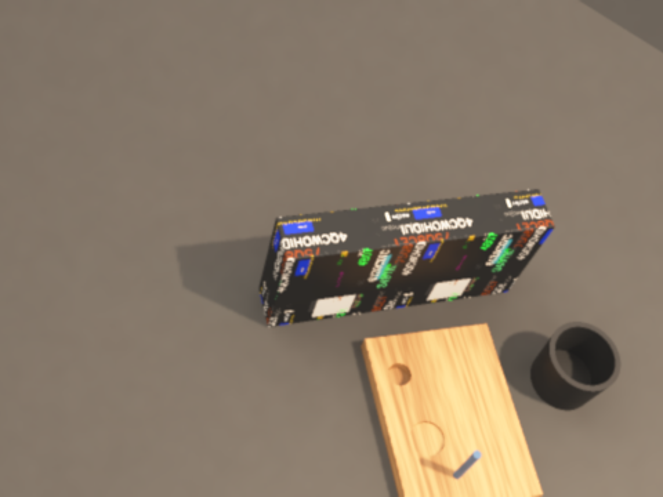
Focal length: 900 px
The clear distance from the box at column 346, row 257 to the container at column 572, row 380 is 0.059m.
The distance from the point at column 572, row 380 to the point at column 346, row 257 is 0.207m.
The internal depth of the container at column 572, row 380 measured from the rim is 0.040m.
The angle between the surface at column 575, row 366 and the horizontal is 1°.
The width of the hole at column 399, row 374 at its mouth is 0.019m.
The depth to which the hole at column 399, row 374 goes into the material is 0.010m.
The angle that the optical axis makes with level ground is 57°.
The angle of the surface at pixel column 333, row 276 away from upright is 0°.
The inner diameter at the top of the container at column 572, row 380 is 0.051m.
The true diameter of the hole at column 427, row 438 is 0.028m.
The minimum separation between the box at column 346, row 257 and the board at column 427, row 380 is 0.029m.
